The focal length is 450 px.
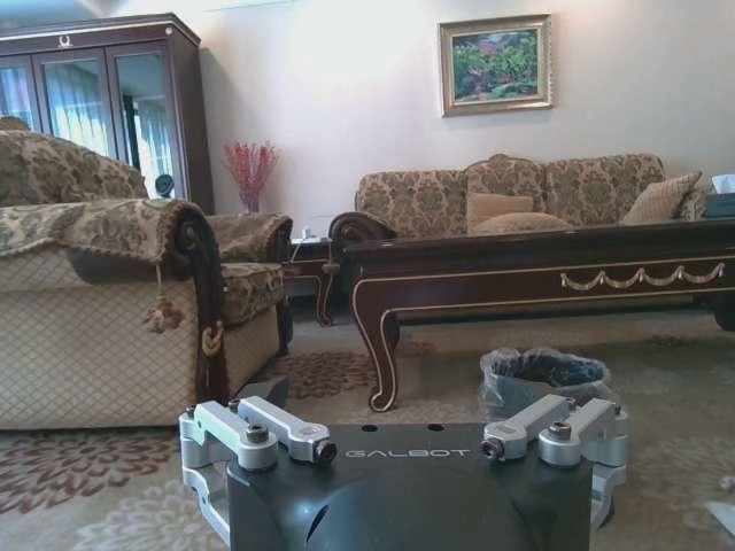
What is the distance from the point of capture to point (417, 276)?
52.71 inches

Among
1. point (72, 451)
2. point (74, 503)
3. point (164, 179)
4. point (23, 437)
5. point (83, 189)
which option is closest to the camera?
point (74, 503)

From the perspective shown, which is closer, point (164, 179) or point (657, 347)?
point (657, 347)

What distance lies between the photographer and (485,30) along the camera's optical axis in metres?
3.271

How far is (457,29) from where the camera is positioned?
328.4cm

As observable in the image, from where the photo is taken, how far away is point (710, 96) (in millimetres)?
3219

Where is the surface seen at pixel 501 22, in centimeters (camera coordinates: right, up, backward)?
(95.5, 188.8, -325.5)

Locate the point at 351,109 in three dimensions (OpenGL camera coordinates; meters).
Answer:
(-0.132, 1.304, -3.407)

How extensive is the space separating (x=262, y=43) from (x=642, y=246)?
10.325 feet

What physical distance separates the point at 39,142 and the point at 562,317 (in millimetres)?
2520

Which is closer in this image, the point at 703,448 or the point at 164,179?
the point at 703,448

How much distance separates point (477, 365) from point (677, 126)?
9.011ft

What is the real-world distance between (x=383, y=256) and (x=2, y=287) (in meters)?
0.998

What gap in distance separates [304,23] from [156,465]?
10.744 feet

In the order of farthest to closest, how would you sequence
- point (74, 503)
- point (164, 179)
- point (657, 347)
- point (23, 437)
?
point (164, 179), point (657, 347), point (23, 437), point (74, 503)

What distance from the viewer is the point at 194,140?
325.8 centimetres

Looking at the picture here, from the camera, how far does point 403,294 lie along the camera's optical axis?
1351mm

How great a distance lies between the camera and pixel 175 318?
108.8cm

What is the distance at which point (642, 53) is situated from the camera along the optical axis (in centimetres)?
322.4

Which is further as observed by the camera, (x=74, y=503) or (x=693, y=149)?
(x=693, y=149)

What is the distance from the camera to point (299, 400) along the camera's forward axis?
1.548 m

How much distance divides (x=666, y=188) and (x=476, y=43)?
167.2 cm

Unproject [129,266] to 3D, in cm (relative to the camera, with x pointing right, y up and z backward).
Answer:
(-59.7, 3.9, -112.0)
